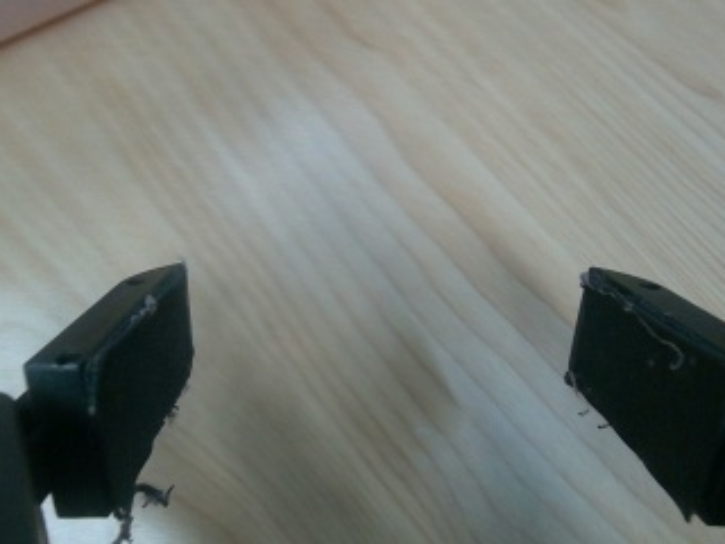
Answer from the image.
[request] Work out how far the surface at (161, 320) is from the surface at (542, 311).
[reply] Roughly 0.103 m.
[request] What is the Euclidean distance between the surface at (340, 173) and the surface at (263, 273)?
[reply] Roughly 0.037 m.
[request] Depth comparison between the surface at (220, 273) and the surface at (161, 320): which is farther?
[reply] The surface at (220, 273).
